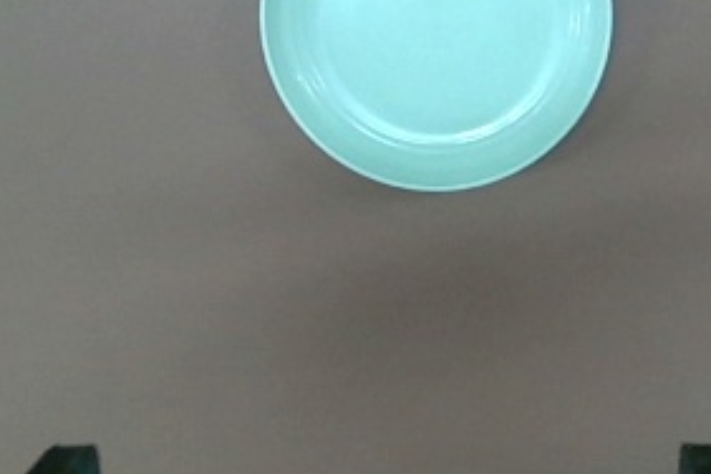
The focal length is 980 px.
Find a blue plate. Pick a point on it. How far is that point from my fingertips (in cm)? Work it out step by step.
Where the fingertips would meet: pixel (392, 466), depth ~ 16.4 cm
Blue plate: pixel (437, 11), depth ~ 56.9 cm
Ahead = object depth - fingertip depth = 56.9 - 16.4 = 40.5 cm
Right of the fingertips ~ 0.1 cm
Down from the fingertips ~ -11.2 cm
Distance = sqrt(ahead**2 + right**2 + down**2) = sqrt(40.5**2 + 0.1**2 + (-11.2)**2) = 42.0 cm
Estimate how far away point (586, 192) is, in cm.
59.0
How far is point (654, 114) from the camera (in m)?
0.582
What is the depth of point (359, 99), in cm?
57.5
